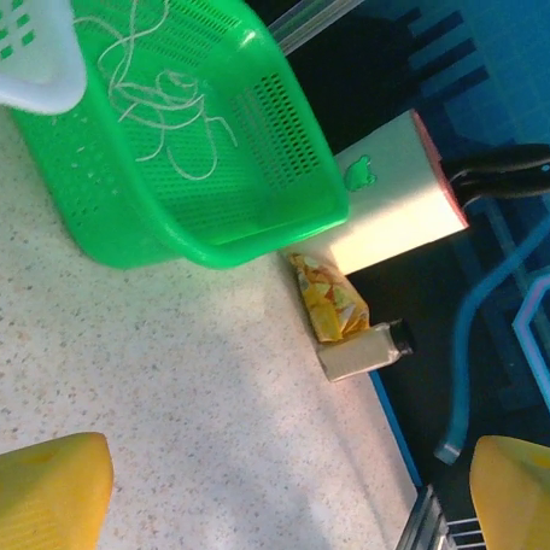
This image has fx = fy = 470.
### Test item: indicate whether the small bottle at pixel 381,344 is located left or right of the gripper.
Right.

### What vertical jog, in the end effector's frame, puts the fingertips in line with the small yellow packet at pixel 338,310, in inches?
Down: 8 in.

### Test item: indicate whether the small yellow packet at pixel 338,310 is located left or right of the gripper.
Right.

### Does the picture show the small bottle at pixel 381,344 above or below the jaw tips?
Above.

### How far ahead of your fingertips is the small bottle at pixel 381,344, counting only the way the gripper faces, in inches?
15 in.

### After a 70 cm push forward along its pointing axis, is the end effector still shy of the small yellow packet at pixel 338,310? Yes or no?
No.

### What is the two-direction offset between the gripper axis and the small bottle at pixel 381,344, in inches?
Right: 4 in / down: 9 in.

